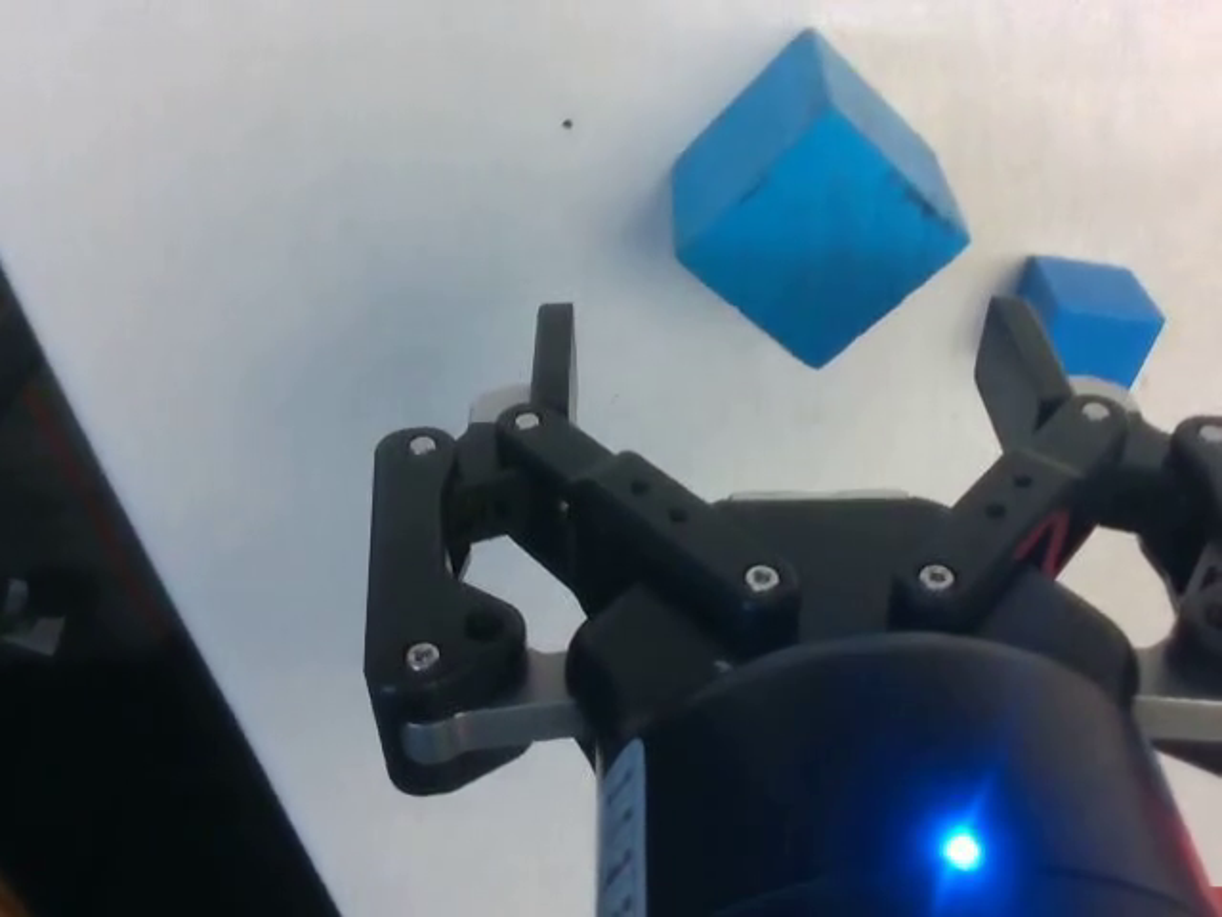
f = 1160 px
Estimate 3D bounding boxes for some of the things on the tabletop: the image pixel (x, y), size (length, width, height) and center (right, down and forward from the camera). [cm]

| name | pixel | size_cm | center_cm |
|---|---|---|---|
| blue cube | [808, 205] | [5.0, 4.9, 5.5] | [5.0, -6.6, 28.9] |

